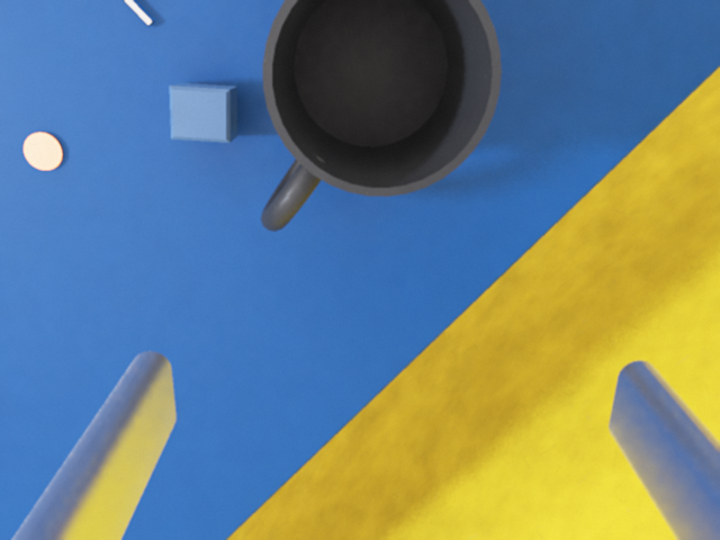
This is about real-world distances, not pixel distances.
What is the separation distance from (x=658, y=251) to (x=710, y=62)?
346mm

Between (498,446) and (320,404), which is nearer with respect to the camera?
(320,404)

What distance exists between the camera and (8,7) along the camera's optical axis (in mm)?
284

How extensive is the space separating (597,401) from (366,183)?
1.315 feet

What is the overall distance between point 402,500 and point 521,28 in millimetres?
521

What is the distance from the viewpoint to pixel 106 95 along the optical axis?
0.297 meters

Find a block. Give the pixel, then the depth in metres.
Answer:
[204, 113], 0.278 metres

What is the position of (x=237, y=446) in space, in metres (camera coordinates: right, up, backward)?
(-0.070, -0.101, -0.363)

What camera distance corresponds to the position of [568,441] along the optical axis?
1.746 ft

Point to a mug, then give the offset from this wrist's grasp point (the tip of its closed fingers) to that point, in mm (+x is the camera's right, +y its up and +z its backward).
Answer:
[377,95], offset (0, 111, -150)

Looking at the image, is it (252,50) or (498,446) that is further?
(498,446)

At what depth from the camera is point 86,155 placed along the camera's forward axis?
1.005ft

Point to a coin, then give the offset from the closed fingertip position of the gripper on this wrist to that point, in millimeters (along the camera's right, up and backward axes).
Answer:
(43, 151), offset (-160, 86, -158)

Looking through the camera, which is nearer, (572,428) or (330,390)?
(330,390)

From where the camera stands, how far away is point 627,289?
61.0 cm

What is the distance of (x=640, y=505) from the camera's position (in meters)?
0.434

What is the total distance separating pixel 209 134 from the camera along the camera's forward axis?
0.281m

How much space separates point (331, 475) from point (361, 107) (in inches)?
25.65

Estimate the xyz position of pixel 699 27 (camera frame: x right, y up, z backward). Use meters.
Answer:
(0.157, 0.112, -0.293)

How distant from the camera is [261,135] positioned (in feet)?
1.001
